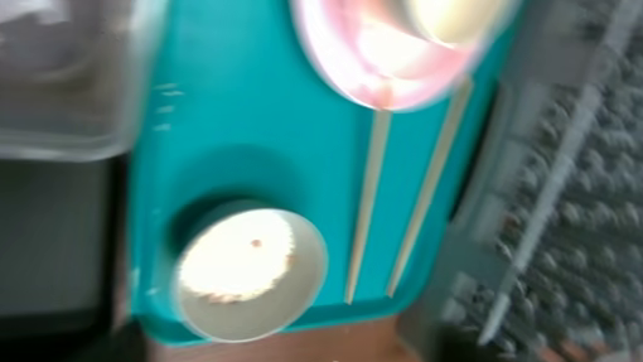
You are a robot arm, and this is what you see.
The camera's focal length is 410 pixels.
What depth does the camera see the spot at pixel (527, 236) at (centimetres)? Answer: Approximately 36.9 centimetres
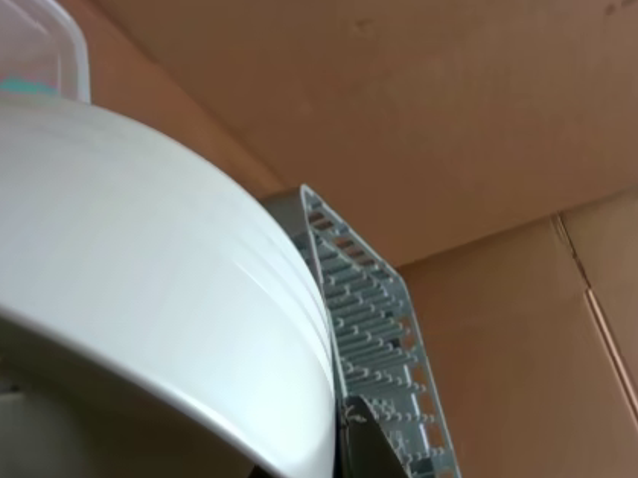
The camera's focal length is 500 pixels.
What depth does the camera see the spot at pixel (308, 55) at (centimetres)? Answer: Approximately 60.9 centimetres
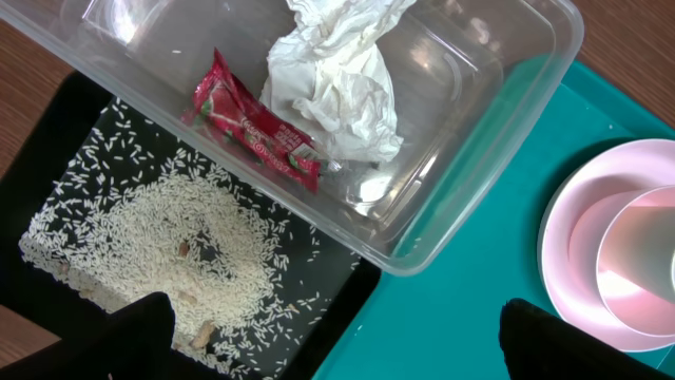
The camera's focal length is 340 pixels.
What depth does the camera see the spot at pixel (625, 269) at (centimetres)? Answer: Approximately 26.1 centimetres
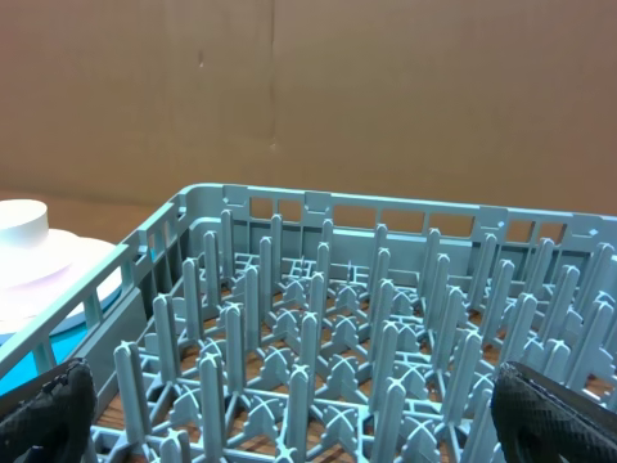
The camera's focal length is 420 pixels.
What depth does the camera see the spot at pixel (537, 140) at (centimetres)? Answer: Approximately 53.3 centimetres
